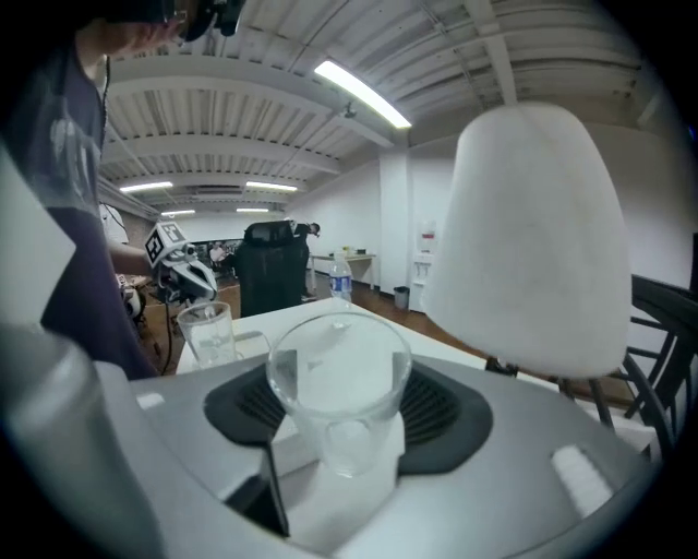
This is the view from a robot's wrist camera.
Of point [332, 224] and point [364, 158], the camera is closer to point [364, 158].
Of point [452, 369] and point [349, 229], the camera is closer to point [452, 369].
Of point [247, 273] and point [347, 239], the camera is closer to point [247, 273].
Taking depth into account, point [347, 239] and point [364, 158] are one hundred seventy-two centimetres apart.
